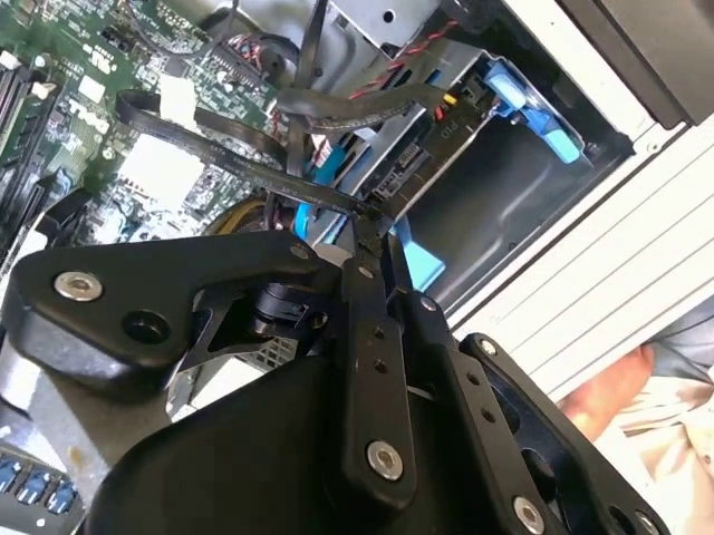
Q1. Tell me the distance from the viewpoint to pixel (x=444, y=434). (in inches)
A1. 3 inches

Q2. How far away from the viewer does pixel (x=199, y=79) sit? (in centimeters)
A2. 28 centimeters

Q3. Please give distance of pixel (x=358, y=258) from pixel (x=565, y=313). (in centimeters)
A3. 35 centimeters

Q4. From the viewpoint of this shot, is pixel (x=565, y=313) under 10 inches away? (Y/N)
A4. N

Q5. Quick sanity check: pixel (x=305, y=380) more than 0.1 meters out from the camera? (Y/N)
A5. N

